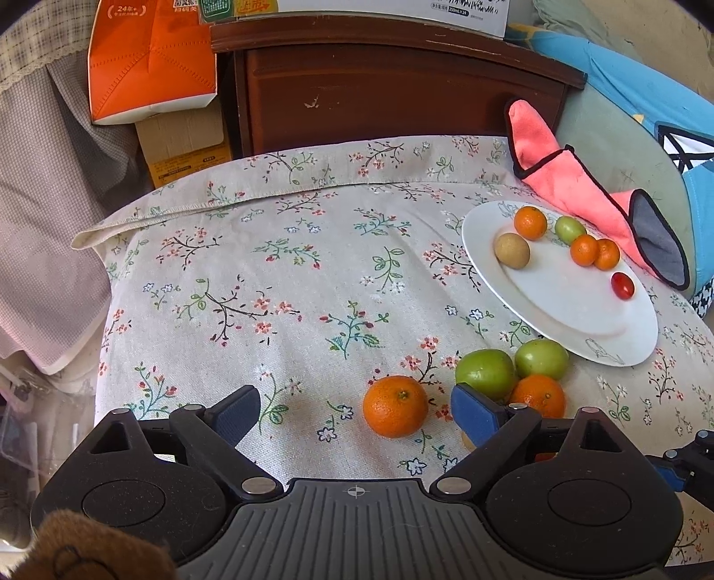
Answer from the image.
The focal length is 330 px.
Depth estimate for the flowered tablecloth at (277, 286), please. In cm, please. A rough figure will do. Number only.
22
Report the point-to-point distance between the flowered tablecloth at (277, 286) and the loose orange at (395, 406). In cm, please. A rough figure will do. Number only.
12
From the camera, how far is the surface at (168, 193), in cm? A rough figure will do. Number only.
27
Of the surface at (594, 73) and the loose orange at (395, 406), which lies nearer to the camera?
loose orange at (395, 406)
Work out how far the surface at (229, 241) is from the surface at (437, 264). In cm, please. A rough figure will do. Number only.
17
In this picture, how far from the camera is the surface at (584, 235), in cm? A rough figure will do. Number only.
25
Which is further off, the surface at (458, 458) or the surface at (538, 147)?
surface at (538, 147)
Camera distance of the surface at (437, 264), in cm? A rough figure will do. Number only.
25
